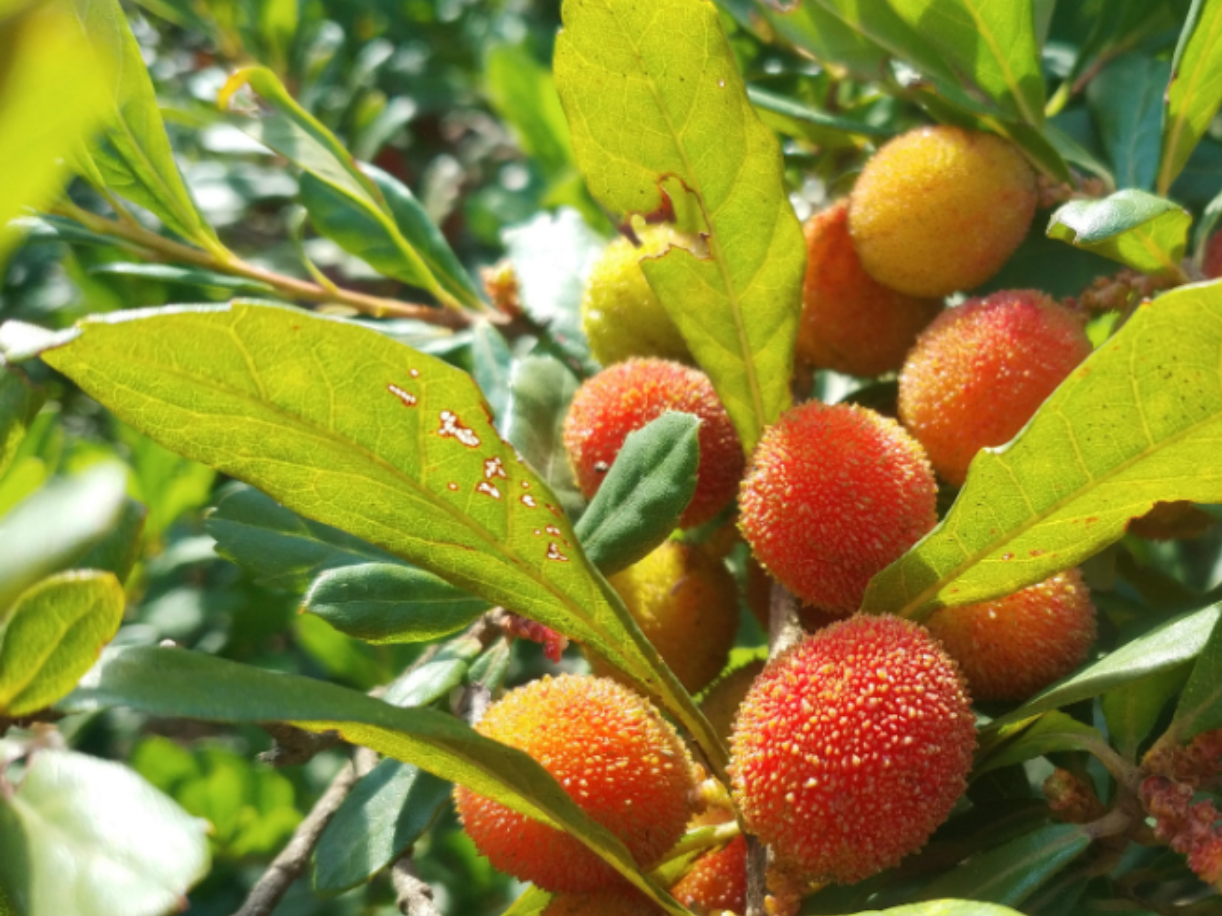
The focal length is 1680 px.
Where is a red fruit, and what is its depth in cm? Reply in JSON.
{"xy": [853, 749], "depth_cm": 11.3}
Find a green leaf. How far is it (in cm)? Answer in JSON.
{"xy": [362, 454], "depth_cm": 10.7}
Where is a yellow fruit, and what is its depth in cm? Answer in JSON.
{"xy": [941, 209], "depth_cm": 14.3}
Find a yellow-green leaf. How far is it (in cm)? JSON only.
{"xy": [1200, 416], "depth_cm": 10.5}
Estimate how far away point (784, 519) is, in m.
0.13
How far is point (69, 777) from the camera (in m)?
0.09
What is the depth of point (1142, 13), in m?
0.16
